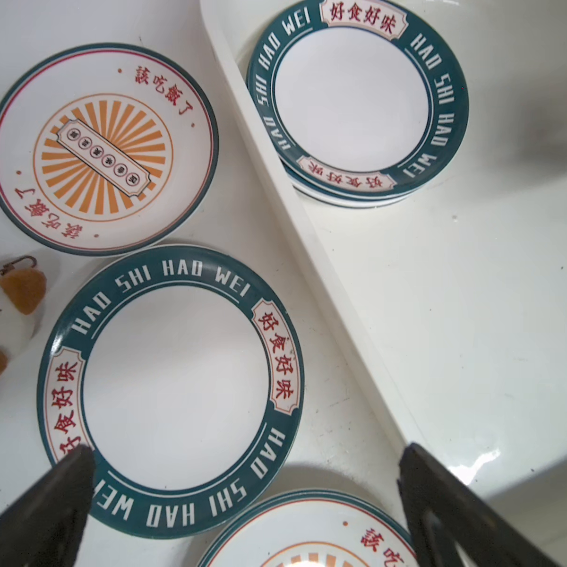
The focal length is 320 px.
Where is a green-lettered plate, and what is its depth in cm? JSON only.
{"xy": [177, 388], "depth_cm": 23.5}
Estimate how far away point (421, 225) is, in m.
0.276
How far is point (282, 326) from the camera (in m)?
0.237
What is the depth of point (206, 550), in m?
0.214
